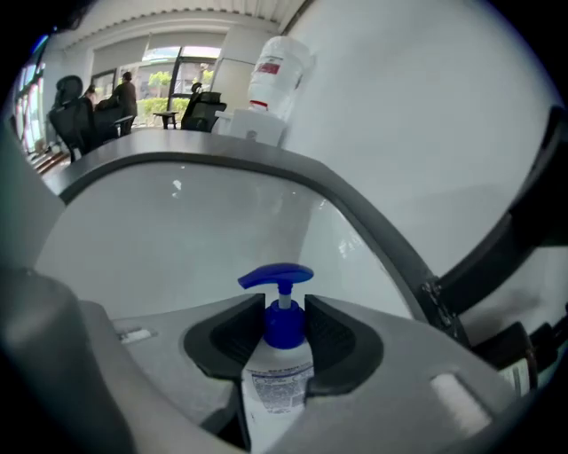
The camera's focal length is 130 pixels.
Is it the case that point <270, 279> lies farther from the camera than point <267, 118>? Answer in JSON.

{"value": false}

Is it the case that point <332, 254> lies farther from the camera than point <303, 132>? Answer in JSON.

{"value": false}

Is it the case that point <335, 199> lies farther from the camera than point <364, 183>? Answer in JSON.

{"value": false}

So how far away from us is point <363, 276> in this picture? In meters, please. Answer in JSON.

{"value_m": 0.120}

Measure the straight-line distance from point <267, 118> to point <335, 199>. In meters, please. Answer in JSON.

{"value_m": 0.672}

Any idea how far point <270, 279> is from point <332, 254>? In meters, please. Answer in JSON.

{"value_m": 0.099}

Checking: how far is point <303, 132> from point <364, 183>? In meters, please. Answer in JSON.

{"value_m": 0.382}

